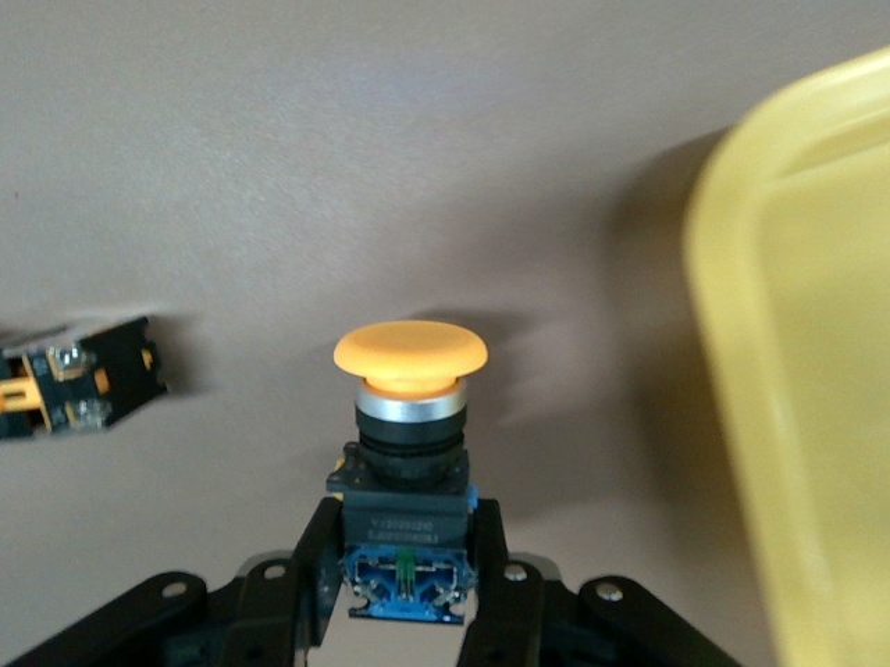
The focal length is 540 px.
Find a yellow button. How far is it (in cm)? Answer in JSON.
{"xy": [412, 360], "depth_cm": 12.6}
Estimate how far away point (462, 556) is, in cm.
13.0
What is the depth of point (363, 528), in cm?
13.0
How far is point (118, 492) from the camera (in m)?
0.204
